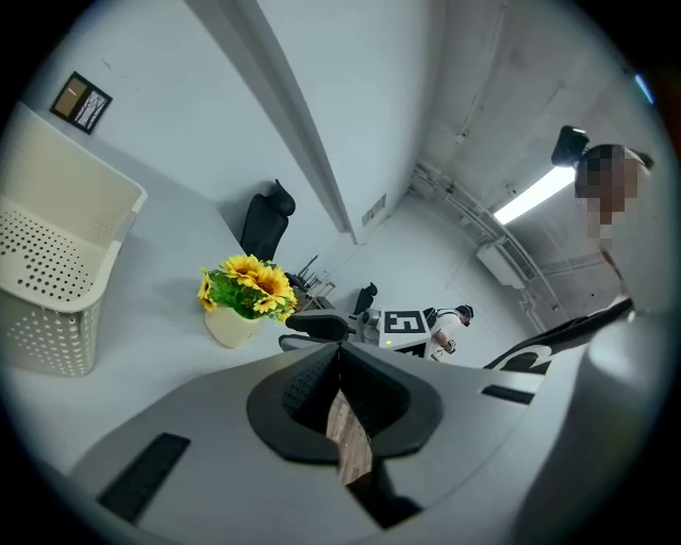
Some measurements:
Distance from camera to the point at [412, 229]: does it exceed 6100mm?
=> no
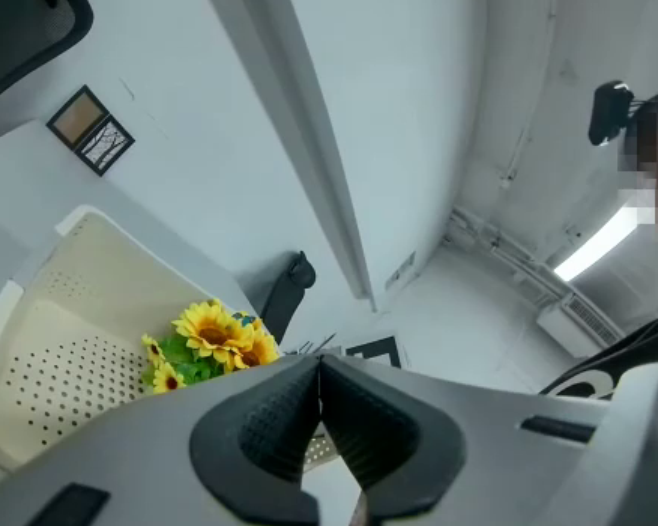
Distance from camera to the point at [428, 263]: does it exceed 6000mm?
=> no
